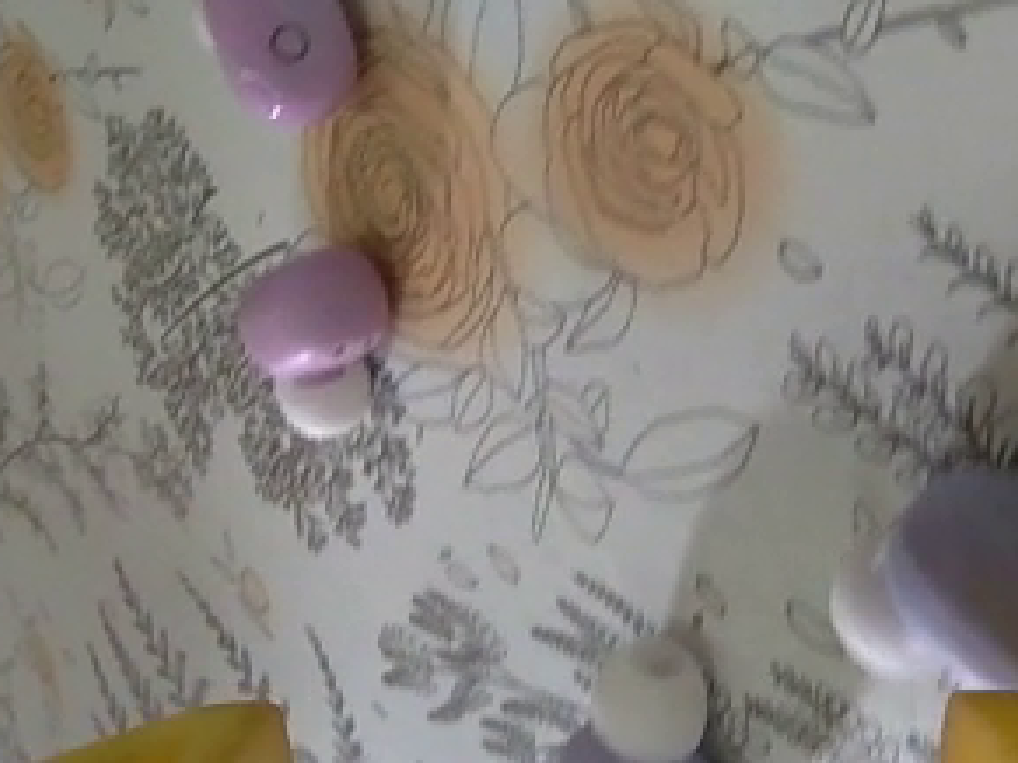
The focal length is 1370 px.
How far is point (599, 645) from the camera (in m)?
0.157
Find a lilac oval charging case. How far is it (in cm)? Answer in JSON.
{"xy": [278, 26], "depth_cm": 15.1}
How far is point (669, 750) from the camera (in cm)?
14.0
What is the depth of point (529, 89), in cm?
14.0
